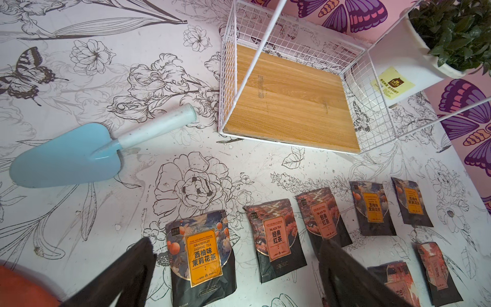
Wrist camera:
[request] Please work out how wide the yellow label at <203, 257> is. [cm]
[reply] around 3.6 cm
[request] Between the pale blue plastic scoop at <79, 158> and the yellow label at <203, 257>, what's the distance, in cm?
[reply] around 18.3 cm
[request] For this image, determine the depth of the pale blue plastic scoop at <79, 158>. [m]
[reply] around 0.203 m
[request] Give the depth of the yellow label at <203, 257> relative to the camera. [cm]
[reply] around 20.5 cm
